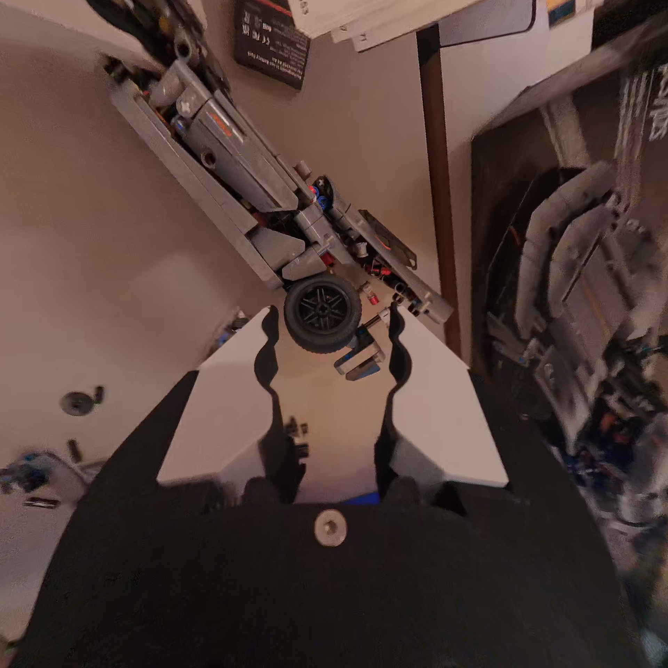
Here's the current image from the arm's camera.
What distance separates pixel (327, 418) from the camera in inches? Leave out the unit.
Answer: 13.1
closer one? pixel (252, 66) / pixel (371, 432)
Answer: pixel (252, 66)
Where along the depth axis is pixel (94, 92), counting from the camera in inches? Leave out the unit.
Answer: 7.7
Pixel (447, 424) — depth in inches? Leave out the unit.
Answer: 2.9
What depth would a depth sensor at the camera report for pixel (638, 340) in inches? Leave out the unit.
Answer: 7.0
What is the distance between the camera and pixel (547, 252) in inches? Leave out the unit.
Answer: 8.7
